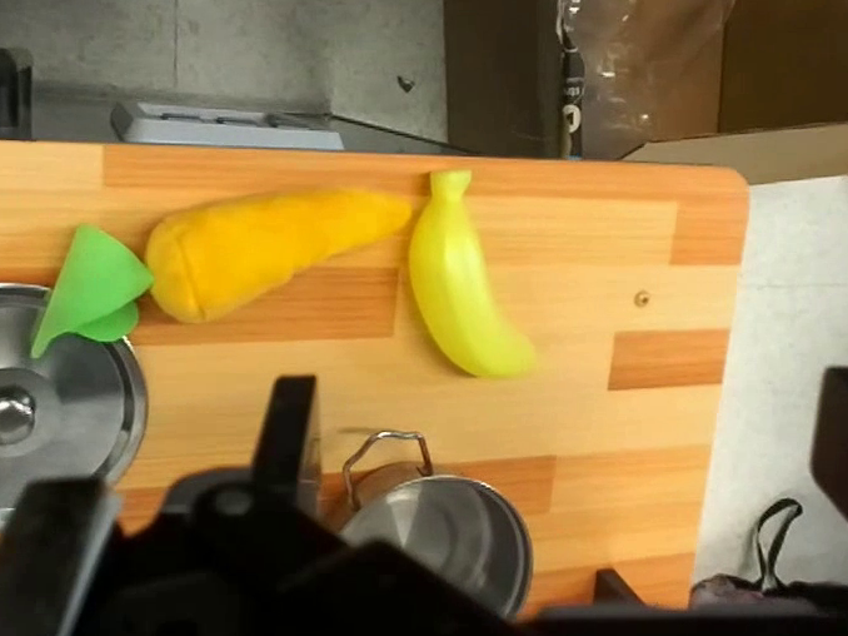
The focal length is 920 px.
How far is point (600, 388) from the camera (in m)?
0.41
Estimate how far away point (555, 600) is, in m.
0.44
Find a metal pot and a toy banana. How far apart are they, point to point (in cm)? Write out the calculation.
Metal pot: at (413, 507), depth ≈ 39.6 cm
Toy banana: at (480, 338), depth ≈ 36.5 cm
Gap in the image plane ≈ 7.9 cm
Depth gap = 39.6 - 36.5 = 3.1 cm
Straight-line distance = sqrt(gap in the image plane^2 + depth gap^2) = sqrt(7.9^2 + 3.1^2) = 8.5 cm
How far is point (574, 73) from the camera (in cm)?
59.1
